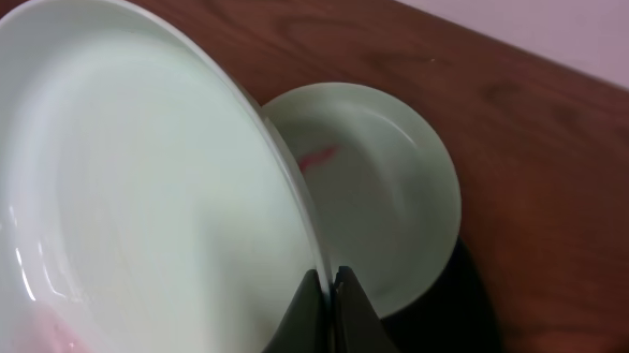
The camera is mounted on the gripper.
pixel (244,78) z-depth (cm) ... 33.9
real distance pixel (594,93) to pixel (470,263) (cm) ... 29.2
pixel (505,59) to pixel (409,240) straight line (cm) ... 27.7
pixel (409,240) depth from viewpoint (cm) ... 27.7
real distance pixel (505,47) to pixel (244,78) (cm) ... 31.7
